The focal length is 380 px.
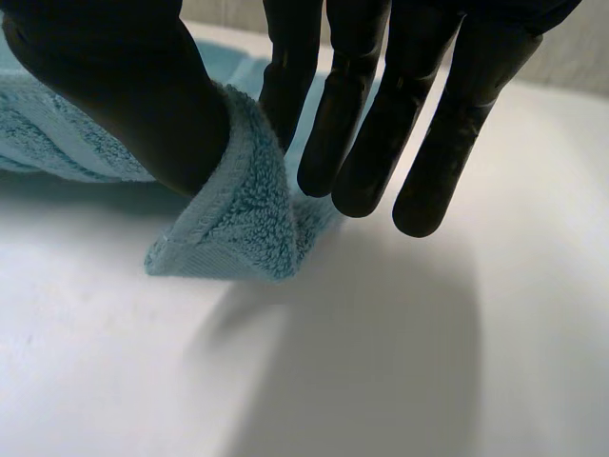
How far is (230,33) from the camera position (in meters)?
0.640

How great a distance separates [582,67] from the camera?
21.35 inches

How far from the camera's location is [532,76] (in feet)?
1.864
